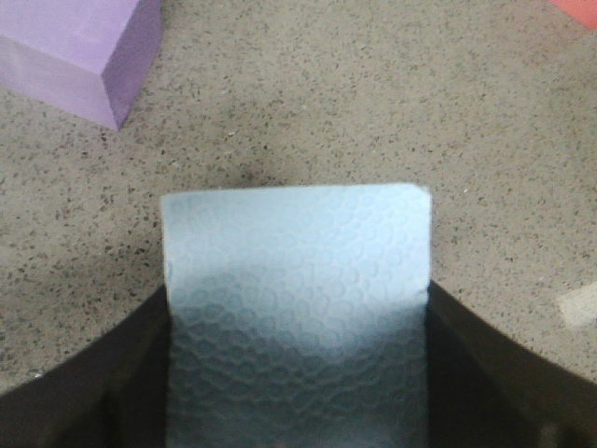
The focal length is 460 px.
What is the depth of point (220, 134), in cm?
25.2
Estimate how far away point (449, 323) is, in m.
0.09
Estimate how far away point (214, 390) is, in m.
0.10
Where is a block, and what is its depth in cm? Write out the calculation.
Location: (297, 284)
Edge pixels: (172, 315), (423, 315)
Size in the image = 423 - 172 = 251 px
True size: about 5.4 cm
Distance from the camera = focal length * true size / size in the image = 460 * 5.4 / 251 = 9.9 cm
